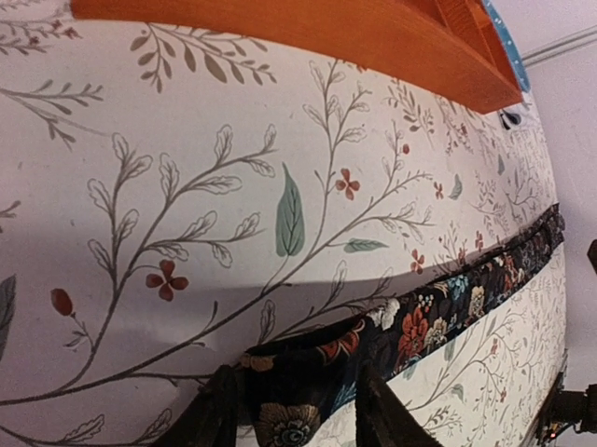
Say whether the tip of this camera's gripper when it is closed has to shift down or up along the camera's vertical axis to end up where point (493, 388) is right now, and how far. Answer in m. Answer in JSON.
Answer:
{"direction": "down", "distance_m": 0.100}

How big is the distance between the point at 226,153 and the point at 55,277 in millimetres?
70

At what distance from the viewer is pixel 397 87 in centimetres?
18.2

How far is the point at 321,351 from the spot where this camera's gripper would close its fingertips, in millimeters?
13

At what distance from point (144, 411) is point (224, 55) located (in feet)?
0.428

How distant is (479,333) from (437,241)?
3.75 inches

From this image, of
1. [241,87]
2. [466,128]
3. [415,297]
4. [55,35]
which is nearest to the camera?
[55,35]

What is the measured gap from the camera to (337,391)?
9.4 cm

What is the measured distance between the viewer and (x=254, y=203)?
112 millimetres

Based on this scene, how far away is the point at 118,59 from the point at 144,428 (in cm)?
12.2

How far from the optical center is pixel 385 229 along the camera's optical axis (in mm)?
151

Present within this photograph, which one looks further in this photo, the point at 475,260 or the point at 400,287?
the point at 475,260

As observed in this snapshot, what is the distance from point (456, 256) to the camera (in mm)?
192

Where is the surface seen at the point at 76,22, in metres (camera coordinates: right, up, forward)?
(-0.077, 0.070, 0.079)

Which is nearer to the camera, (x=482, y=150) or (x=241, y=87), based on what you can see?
(x=241, y=87)

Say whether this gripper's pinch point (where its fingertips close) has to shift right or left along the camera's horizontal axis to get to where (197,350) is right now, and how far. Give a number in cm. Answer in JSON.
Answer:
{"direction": "left", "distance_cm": 3.1}

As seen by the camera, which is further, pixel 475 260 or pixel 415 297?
pixel 475 260

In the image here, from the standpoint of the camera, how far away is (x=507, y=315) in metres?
0.247

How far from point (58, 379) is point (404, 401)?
15.7 cm

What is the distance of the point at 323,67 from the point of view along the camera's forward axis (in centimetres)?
14.5

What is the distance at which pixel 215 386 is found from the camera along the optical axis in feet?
0.255

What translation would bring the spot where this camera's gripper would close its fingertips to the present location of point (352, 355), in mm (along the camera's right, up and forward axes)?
(19, 5, 7)

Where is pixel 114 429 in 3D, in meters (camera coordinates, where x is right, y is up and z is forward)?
(-0.055, -0.064, 0.071)

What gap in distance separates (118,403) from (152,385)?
0.013 metres

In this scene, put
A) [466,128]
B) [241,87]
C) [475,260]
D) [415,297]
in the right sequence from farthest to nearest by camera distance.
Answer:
[466,128], [475,260], [415,297], [241,87]

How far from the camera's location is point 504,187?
27.9 centimetres

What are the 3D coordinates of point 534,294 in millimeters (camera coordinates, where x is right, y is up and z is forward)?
(299, -95, 315)
